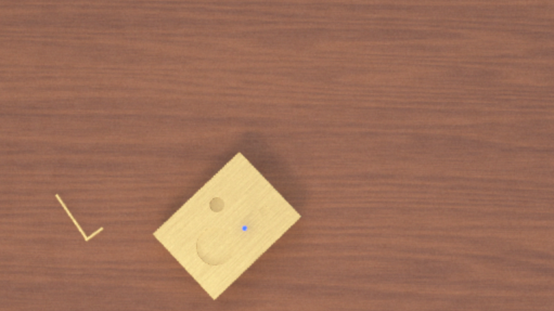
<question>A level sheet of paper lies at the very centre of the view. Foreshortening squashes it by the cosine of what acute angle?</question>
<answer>roughly 5°</answer>
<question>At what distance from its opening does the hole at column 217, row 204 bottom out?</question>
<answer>roughly 13 mm</answer>
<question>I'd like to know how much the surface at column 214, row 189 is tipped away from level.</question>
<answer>roughly 0°</answer>
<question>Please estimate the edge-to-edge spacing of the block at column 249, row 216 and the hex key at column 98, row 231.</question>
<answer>roughly 53 mm</answer>
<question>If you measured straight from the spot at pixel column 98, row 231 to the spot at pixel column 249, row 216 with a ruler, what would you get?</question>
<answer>roughly 158 mm</answer>
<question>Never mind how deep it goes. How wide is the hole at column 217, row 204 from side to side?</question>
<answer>roughly 15 mm</answer>
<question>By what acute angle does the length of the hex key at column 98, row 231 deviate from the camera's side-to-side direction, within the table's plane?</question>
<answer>roughly 54°</answer>
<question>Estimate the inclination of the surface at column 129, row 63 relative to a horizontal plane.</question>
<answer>roughly 0°</answer>
